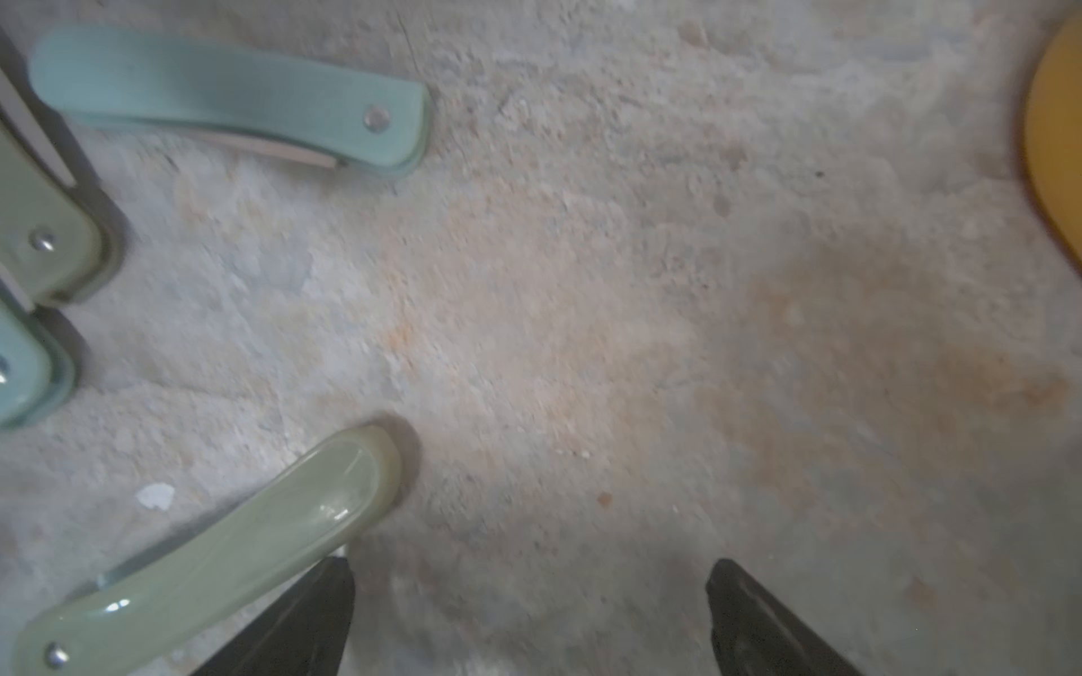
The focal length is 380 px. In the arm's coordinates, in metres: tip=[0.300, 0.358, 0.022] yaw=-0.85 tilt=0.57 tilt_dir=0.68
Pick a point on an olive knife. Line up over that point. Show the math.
Olive knife: pixel (222, 550)
Where the gripper would land: (527, 557)
Offset right in the picture ~ -0.079 m
Offset up in the picture ~ 0.003 m
Picture right, in the arm's axes = (cos(yaw), sin(yaw)) = (cos(-0.85), sin(-0.85)) = (0.660, -0.751)
Picture up, in the arm's axes = (-sin(yaw), cos(yaw)) = (0.751, 0.660)
Move = offset right * picture right + offset up * picture up = -0.079 * (0.660, -0.751) + 0.003 * (0.751, 0.660) = (-0.050, 0.061) m
Goal = tip + move = (0.300, 0.358) + (-0.050, 0.061) = (0.250, 0.419) m
Distance to move = sqrt((-0.050)**2 + 0.061**2) = 0.079 m
Lined up before the move (within 0.02 m)? 0.079 >= 0.02, so no
